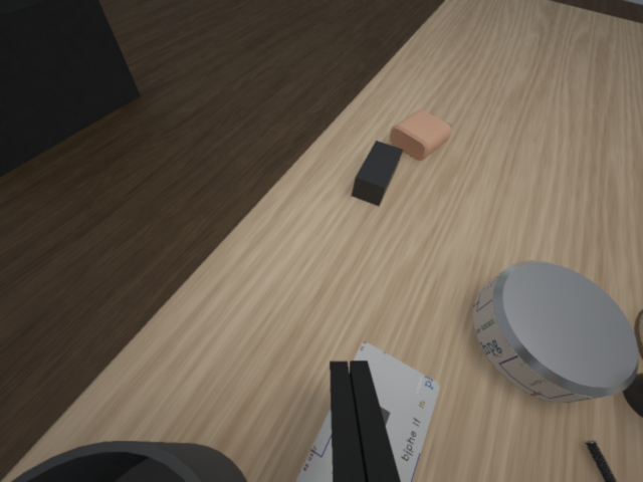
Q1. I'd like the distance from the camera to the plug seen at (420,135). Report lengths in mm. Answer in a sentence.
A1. The plug seen at (420,135) is at a depth of 293 millimeters.

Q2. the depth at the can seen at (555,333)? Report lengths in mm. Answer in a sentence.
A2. The can seen at (555,333) has a depth from the camera of 178 millimeters.

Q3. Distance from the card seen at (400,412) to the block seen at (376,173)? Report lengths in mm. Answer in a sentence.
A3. The card seen at (400,412) lies at a distance from the block seen at (376,173) of about 178 millimeters.

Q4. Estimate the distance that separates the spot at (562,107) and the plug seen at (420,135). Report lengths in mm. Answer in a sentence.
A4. The straight-line distance between the spot at (562,107) and the plug seen at (420,135) is 236 millimeters.

